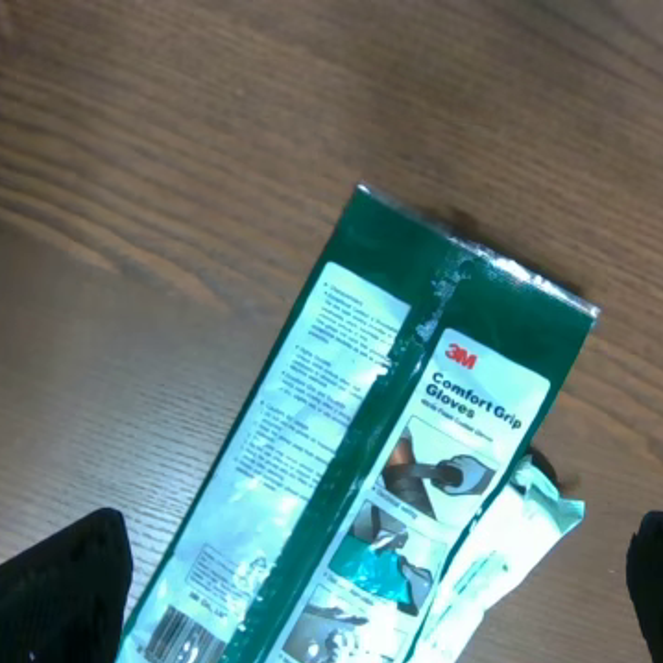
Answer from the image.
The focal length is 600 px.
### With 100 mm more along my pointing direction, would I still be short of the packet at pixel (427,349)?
Yes.

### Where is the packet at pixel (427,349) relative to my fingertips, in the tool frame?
Right by 26 mm / down by 67 mm / forward by 194 mm.

